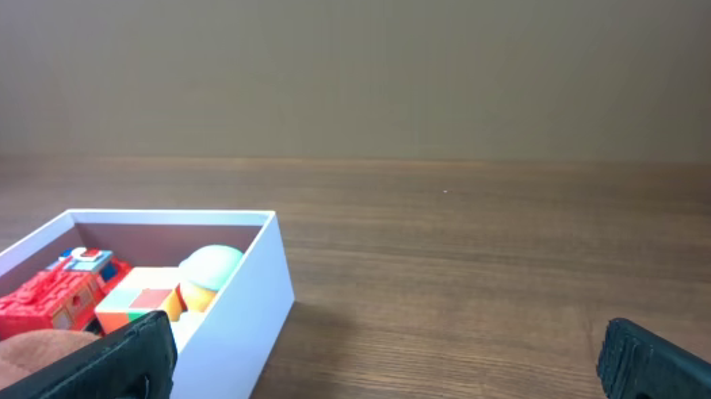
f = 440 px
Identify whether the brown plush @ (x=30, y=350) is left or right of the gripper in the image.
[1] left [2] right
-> 1
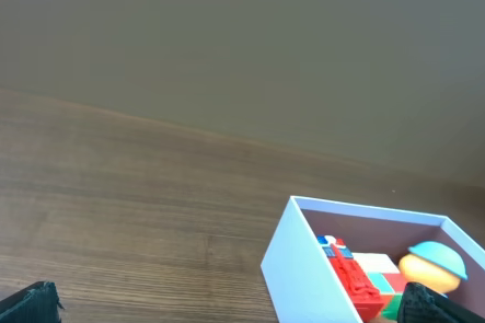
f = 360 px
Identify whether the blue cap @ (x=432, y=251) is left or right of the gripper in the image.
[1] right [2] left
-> 1
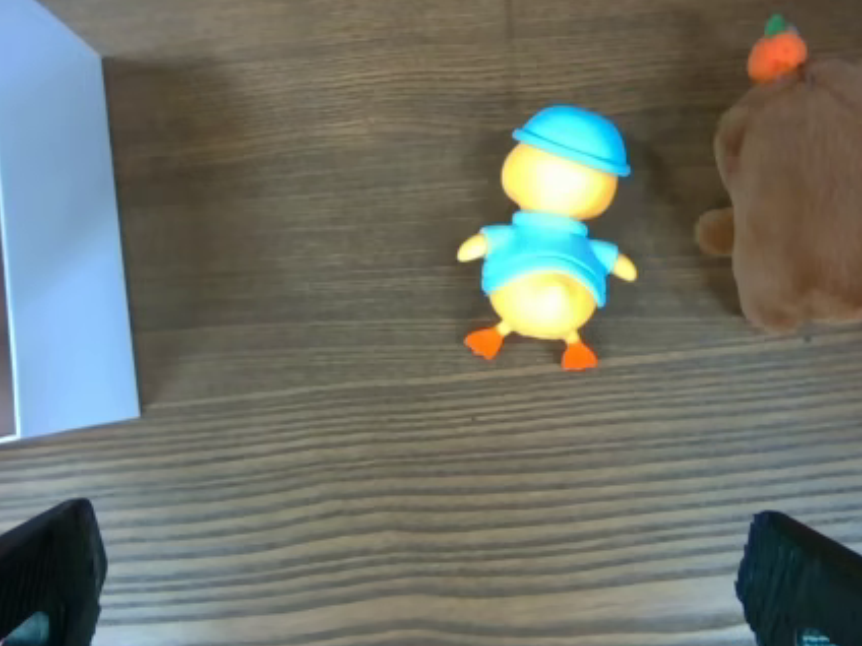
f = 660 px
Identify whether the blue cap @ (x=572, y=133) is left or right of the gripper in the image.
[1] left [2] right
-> 2
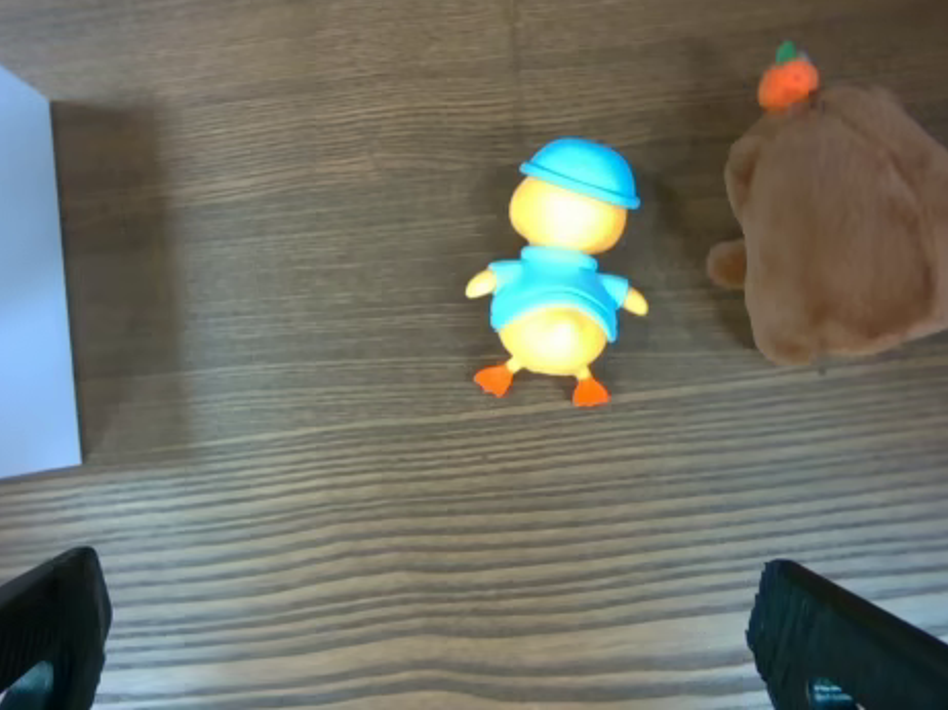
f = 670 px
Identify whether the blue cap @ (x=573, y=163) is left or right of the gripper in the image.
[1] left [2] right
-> 2
